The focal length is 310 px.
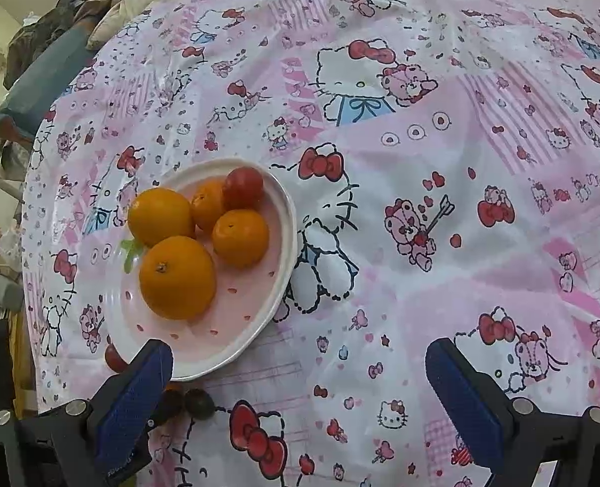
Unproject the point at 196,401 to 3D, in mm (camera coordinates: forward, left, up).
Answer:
(194, 75, -114)

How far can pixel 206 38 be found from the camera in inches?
16.41

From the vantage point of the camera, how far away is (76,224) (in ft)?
1.075

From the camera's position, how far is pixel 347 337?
0.181m

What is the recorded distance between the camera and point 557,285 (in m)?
0.147

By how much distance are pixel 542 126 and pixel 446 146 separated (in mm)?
90

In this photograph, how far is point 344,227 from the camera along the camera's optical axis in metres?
0.214

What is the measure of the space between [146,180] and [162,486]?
1.018ft

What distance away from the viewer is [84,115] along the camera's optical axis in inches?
16.55

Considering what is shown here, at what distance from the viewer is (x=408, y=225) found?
20.3 centimetres

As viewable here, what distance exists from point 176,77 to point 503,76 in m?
0.421

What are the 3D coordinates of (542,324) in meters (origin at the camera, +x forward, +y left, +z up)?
(0.141, -0.148, -0.048)

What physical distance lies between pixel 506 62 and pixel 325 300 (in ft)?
0.877

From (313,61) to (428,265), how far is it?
0.857 ft

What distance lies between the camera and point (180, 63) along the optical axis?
0.391 m

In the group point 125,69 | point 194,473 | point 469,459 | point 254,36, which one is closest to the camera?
point 469,459

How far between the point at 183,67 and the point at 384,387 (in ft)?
1.551

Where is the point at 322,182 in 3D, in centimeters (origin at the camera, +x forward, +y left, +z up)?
(23.3, -1.7, 4.6)

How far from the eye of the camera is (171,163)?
1.037ft

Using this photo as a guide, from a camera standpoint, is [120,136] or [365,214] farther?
[120,136]

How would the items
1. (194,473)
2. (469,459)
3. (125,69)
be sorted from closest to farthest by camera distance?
(469,459) → (194,473) → (125,69)

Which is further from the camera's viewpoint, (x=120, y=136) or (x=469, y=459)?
(x=120, y=136)
